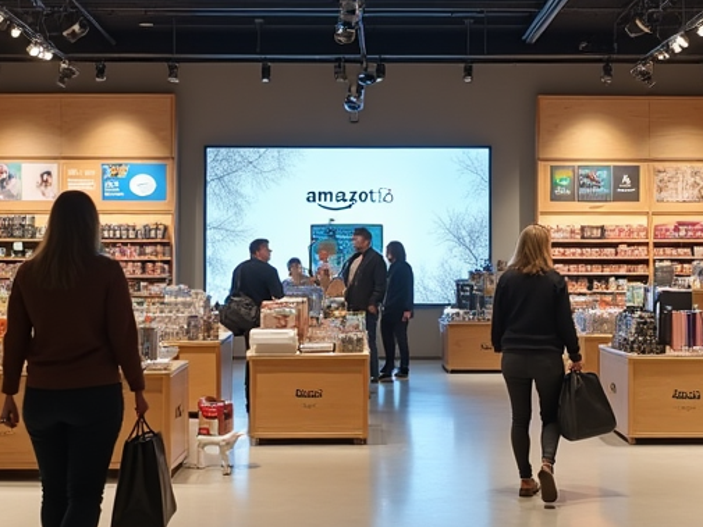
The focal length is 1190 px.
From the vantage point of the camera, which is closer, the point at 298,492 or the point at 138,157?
the point at 298,492

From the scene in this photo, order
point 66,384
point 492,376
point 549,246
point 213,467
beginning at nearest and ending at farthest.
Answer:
point 66,384
point 549,246
point 213,467
point 492,376

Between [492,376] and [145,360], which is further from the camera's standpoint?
[492,376]

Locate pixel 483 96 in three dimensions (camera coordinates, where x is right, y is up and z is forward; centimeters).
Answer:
(176, 222, 1573)

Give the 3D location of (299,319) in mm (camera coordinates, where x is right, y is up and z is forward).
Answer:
(-402, -432, 9336)

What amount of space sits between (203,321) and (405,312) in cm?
408

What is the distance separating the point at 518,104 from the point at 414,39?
164 cm

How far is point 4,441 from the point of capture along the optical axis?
727 centimetres

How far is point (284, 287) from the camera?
39.9 feet

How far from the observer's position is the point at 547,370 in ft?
21.2

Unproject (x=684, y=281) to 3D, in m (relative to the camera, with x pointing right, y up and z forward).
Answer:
(4.13, -0.22, 14.81)

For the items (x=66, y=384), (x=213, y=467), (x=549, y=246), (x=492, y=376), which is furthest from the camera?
(x=492, y=376)

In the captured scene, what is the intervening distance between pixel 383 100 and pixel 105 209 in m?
3.91

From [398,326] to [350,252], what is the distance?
258 centimetres

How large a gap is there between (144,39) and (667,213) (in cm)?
723

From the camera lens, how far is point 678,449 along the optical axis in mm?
8565

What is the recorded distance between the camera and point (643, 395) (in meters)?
8.80

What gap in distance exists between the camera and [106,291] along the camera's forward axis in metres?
4.25

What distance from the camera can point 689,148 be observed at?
15493 mm

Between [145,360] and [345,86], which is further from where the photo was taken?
[345,86]

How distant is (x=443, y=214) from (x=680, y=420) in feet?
24.0

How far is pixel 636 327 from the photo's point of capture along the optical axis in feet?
29.1

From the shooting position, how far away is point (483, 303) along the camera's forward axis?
1436 centimetres
